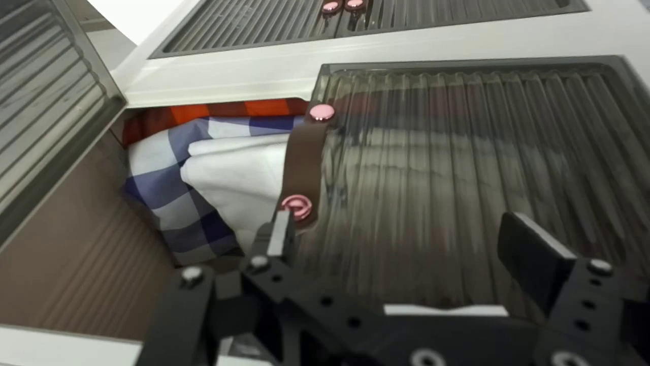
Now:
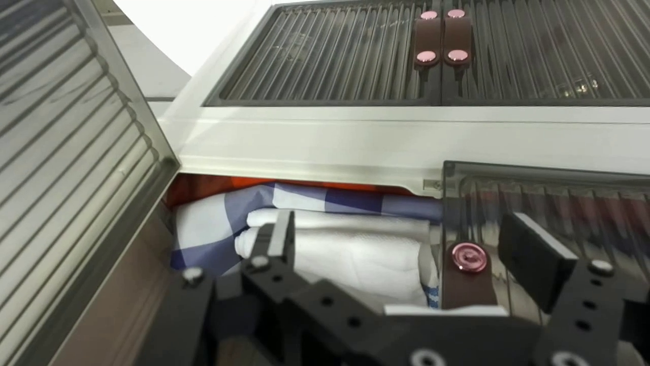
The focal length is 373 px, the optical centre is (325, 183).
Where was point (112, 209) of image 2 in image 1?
[66, 126]
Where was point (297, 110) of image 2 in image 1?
[223, 53]
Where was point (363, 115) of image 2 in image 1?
[275, 50]
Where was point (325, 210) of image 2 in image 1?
[250, 135]
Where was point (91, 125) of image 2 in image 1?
[44, 56]
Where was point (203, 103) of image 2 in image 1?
[149, 57]
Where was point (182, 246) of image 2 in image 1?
[134, 174]
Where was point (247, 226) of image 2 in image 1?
[189, 156]
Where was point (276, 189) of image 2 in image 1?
[210, 121]
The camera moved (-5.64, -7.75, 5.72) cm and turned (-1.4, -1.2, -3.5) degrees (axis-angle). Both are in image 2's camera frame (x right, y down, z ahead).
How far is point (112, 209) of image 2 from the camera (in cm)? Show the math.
Match in image 1: (66, 126)
Lens distortion: small
With the camera's turn undone = (66, 126) rotated by (1.4, 1.2, 3.5) degrees = (80, 102)
Shift in y = 102 − 209 = -107 px
Pixels from centre = 102 − 183 = -81 px
Depth = (focal length × move down − pixels from centre × move ahead) / shift = (373 × (-7.75) − (-81) × 5.72) / (-107) = (-2890.75 − (-463.32)) / (-107) = -2427.43 / (-107) = 22.7 cm
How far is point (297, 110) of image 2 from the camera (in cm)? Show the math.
Match in image 1: (223, 53)
Lens distortion: small
With the camera's turn undone = (223, 53) rotated by (1.4, 1.2, 3.5) degrees = (239, 38)
Shift in y = 38 − 110 = -72 px
Pixels from centre = 38 − 183 = -145 px
Depth = (focal length × move down − pixels from centre × move ahead) / shift = (373 × (-7.75) − (-145) × 5.72) / (-72) = (-2890.75 − (-829.4)) / (-72) = -2061.35 / (-72) = 28.6 cm
